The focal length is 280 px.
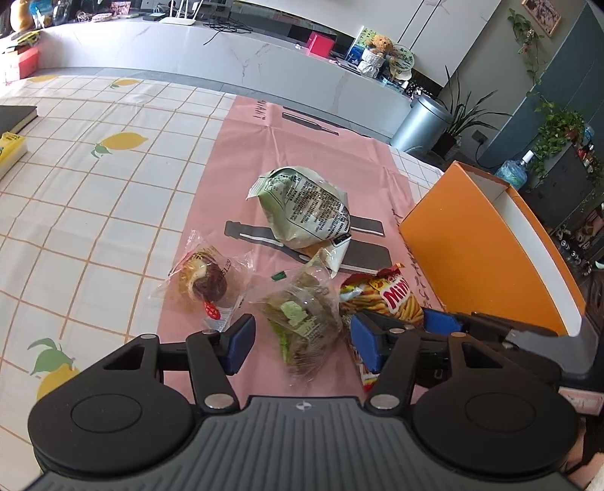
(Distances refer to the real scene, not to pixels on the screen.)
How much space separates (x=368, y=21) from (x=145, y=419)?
194.0 cm

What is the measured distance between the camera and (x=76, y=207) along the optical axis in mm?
187

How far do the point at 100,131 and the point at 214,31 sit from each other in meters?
1.330

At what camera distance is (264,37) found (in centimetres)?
125.7

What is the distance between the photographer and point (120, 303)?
16.4 centimetres

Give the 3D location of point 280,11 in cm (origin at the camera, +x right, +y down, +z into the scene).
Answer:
(-13.8, -145.4, 123.3)

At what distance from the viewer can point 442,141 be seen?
1.765m

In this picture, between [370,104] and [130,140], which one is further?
[370,104]

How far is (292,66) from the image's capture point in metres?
1.308

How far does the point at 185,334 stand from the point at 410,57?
1.964 m

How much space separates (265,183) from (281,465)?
0.659 feet

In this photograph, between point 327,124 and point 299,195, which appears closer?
point 299,195

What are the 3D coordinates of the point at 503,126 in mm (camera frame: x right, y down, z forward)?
(1742, -1101, 1809)

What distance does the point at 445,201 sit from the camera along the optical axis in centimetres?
27.5

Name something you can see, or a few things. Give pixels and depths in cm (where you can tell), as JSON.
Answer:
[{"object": "dark book", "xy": [15, 115]}, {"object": "pink mat", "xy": [245, 158], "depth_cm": 30.9}, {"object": "wrapped chocolate pastry", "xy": [206, 280], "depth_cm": 17.1}, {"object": "yellow pack", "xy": [11, 150]}]

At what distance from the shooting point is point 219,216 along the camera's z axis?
245 millimetres

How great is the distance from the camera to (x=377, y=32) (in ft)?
4.316

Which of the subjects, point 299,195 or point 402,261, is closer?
point 299,195
